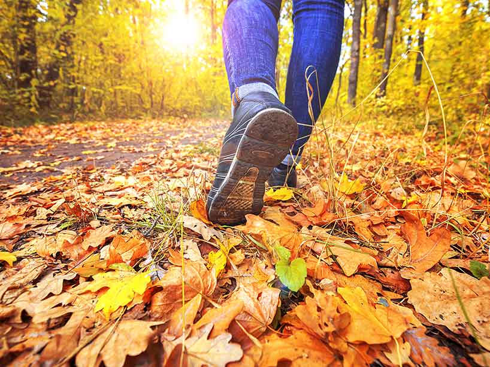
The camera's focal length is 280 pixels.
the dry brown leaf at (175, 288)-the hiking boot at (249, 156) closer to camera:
The dry brown leaf.
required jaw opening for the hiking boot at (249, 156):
3.7 inches.
